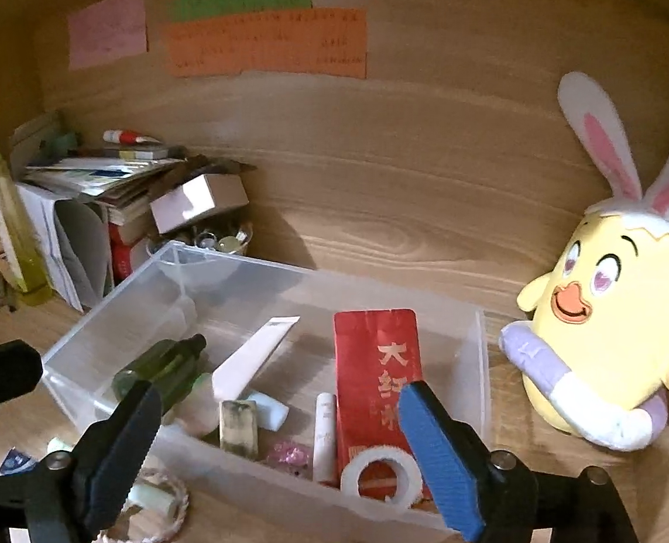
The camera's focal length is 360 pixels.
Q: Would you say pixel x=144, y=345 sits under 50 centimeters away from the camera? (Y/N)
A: Y
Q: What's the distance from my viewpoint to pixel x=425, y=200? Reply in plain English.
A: 32.7 centimeters, roughly.
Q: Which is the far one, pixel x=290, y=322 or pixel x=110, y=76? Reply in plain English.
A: Pixel x=110, y=76 lies farther out.
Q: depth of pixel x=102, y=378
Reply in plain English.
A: Maybe 21.2 centimeters.
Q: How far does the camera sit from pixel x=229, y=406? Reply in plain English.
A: I'd say 21.2 centimeters.
